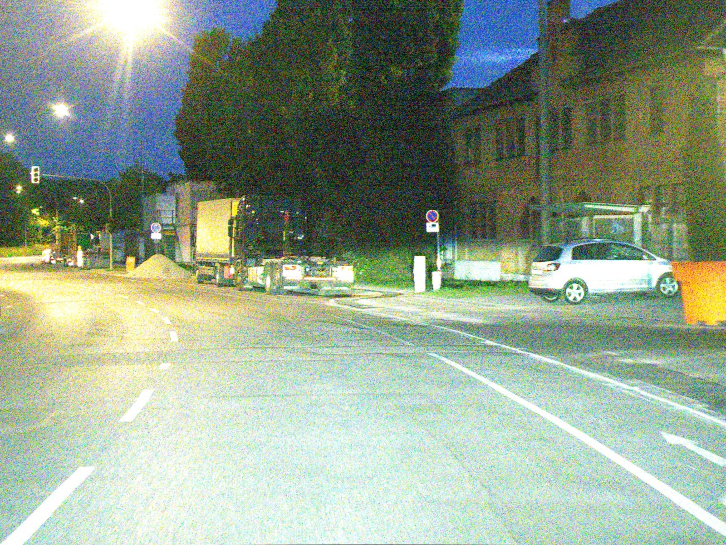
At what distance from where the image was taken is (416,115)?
65622mm

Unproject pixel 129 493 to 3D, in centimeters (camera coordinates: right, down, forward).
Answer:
(-147, 138, 979)

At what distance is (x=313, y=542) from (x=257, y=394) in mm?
8588

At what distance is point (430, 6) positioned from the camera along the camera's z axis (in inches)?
2570

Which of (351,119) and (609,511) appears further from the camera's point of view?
(351,119)

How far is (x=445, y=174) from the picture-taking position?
64.1 metres

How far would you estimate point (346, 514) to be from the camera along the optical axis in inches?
349

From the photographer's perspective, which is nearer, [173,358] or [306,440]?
[306,440]

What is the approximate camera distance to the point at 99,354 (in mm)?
23254

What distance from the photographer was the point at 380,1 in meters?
66.1

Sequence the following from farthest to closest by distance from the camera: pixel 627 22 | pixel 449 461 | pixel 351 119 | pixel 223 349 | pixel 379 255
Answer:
pixel 351 119 > pixel 379 255 > pixel 627 22 > pixel 223 349 > pixel 449 461

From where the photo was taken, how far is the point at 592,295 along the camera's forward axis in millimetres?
38597

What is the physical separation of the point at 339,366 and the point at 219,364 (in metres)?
1.81

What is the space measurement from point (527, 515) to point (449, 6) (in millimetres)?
58096

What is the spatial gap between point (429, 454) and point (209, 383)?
6.45 metres

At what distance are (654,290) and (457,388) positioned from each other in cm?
2261

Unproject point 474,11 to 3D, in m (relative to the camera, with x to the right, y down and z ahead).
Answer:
(4.75, -11.02, 66.11)

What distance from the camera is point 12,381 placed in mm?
18729

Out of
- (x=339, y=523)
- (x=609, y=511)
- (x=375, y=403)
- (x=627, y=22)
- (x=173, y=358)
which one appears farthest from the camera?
(x=627, y=22)

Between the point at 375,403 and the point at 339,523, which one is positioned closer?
the point at 339,523

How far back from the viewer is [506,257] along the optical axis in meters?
61.0

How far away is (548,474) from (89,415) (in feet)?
18.6

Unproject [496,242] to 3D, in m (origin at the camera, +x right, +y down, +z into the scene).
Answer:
(5.31, -1.18, 61.85)
